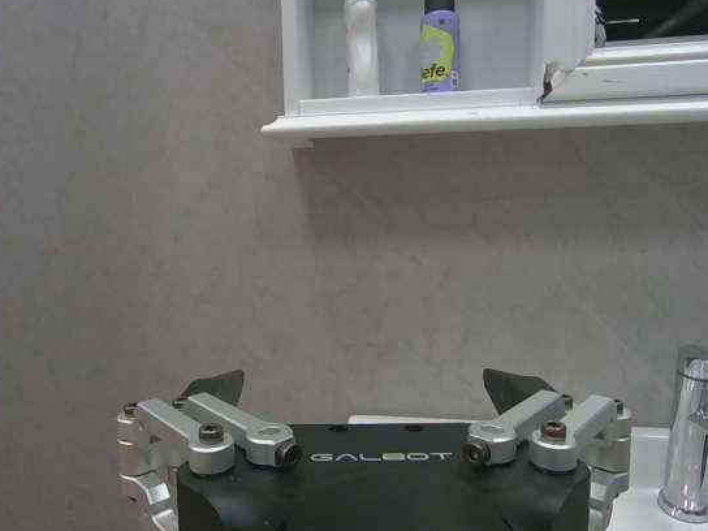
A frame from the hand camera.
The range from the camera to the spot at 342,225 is 65.4cm.
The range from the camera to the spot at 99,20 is 65.0cm.
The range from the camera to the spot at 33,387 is 73.4cm.
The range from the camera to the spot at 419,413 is 67.9cm.
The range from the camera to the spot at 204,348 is 69.6cm.
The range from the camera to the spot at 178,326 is 69.6cm.
